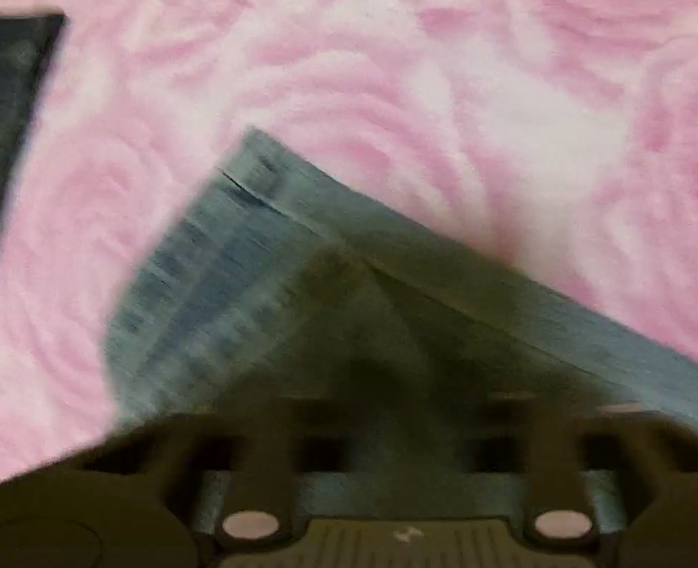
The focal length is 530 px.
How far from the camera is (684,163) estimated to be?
0.472ft

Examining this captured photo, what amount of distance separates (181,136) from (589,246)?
14.5 centimetres

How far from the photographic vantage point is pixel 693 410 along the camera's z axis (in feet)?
0.460

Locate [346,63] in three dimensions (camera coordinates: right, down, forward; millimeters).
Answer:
(-2, -74, 169)

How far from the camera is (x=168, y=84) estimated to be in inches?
7.28

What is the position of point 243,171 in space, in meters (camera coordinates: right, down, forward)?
(-0.036, -0.037, 0.175)

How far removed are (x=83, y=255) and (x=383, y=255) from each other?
119 mm

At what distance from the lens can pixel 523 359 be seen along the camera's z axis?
0.504ft

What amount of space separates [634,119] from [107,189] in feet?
0.625

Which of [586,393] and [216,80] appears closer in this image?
[586,393]

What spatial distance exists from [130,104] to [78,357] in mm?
100

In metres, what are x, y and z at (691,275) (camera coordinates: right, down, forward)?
(0.108, -0.001, 0.144)

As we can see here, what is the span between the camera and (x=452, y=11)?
0.161m

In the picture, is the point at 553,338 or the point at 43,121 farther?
the point at 43,121

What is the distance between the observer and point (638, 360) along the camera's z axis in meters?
0.145

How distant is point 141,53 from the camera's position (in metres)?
0.189

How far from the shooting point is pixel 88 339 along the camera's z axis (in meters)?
0.190

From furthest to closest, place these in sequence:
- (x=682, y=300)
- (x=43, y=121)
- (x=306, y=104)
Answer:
(x=43, y=121), (x=306, y=104), (x=682, y=300)

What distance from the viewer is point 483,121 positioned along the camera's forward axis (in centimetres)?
15.9

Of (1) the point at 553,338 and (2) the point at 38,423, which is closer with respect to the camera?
(1) the point at 553,338

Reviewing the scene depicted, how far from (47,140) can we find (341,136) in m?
0.134

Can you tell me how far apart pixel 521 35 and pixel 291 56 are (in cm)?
7.9

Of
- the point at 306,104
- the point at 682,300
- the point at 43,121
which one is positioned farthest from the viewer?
the point at 43,121
